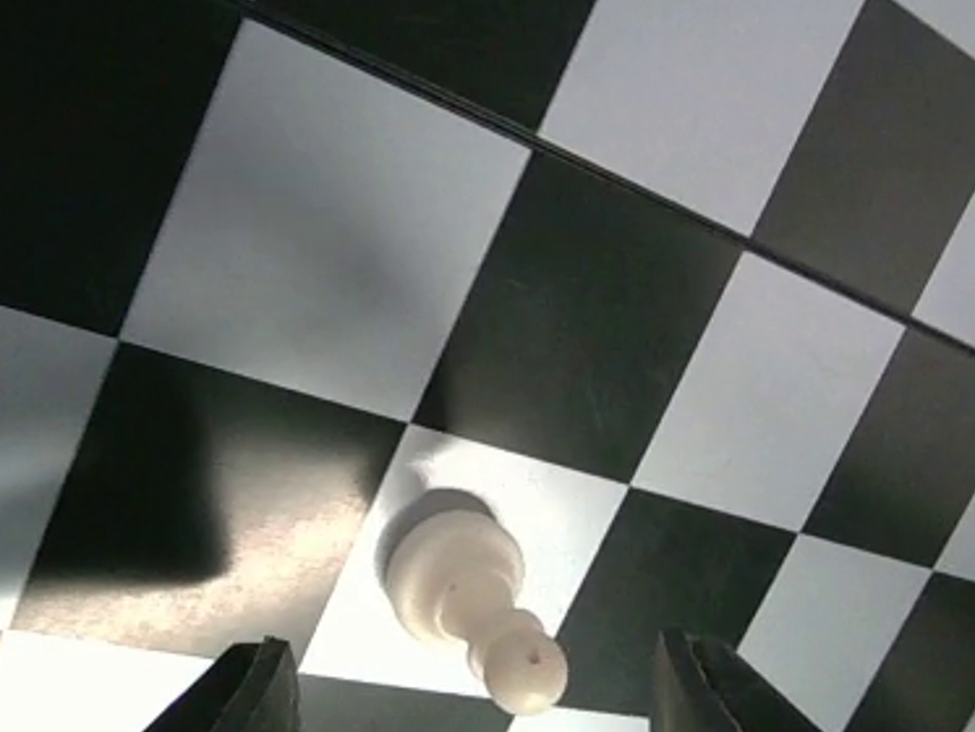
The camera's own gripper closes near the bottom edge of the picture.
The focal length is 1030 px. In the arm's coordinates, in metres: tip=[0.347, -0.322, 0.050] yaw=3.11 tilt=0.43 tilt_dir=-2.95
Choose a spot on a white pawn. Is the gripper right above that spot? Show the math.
White pawn: at (463, 581)
Going straight down, the gripper lands at: (442, 643)
Gap right in the image ≈ 0.005 m
Gap up in the image ≈ 0.002 m
Image right, in the arm's axes = (cos(yaw), sin(yaw)) = (cos(3.11), sin(3.11)) = (-1.000, 0.032)
Image up, in the arm's axes = (-sin(yaw), cos(yaw)) = (-0.032, -1.000)
Move = gap right · image right + gap up · image up = 0.005 · (-1.000, 0.032) + 0.002 · (-0.032, -1.000) = (-0.005, -0.002) m
Goal = tip + move = (0.347, -0.322) + (-0.005, -0.002) = (0.342, -0.324) m
Distance to move = √((-0.005)² + (-0.002)²) = 0.005 m
Lined up (within 0.02 m)? 0.005 < 0.02, so yes
